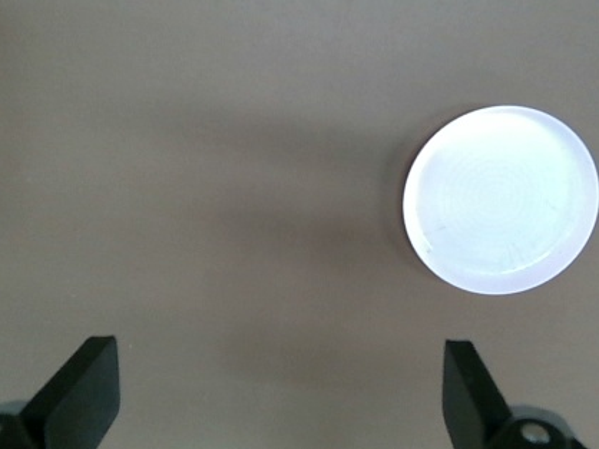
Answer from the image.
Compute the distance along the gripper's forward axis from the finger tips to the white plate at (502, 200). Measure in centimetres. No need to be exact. 37 cm
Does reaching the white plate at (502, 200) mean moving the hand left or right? Right
